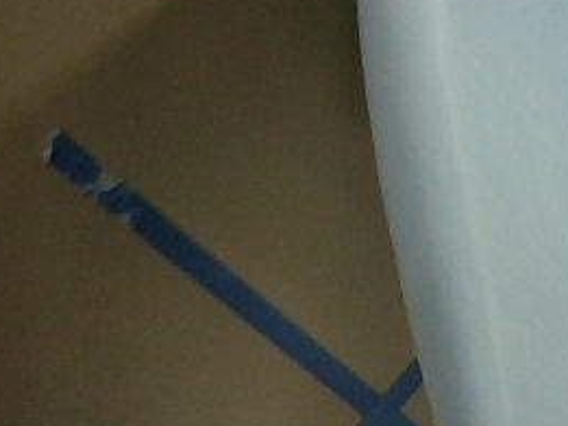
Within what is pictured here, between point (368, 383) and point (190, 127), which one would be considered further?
point (368, 383)

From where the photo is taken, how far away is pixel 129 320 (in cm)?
34.0

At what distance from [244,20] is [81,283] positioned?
0.098 metres

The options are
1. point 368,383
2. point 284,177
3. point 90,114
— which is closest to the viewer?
point 90,114

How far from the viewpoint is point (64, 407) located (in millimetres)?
343

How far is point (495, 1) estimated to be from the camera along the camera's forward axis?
343mm

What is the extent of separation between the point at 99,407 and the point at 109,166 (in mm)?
81

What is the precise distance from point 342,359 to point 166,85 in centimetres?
11.8

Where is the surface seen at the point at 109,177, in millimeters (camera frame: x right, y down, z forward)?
(-53, -11, 324)

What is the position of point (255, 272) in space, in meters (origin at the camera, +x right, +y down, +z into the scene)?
(-0.009, 0.020, 0.348)

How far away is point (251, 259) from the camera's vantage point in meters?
0.347

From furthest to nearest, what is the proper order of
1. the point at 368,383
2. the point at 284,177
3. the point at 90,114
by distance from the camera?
1. the point at 368,383
2. the point at 284,177
3. the point at 90,114

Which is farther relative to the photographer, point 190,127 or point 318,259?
point 318,259

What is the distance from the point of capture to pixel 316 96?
336 millimetres

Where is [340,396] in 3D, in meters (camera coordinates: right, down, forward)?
(0.021, 0.066, 0.370)

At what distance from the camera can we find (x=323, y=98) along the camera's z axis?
1.105 ft

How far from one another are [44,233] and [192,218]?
0.148ft

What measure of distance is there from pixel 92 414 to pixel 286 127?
0.113 m

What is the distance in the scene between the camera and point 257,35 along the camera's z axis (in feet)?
1.065

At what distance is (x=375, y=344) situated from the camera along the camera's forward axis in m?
0.369

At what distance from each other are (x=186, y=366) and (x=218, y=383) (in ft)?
0.045

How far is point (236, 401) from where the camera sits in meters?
0.360

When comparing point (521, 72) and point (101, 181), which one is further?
point (521, 72)
